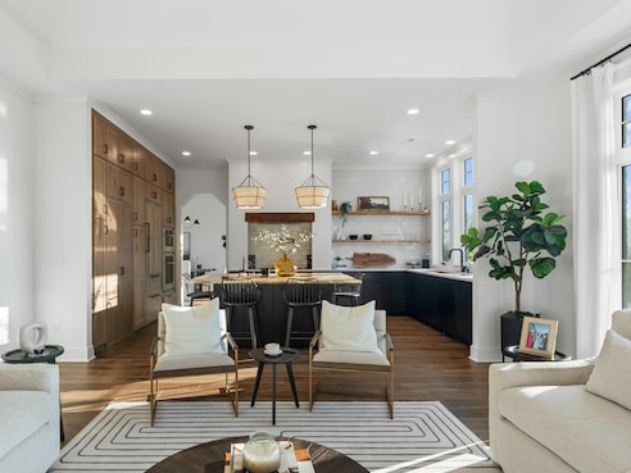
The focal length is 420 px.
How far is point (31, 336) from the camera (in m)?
2.91
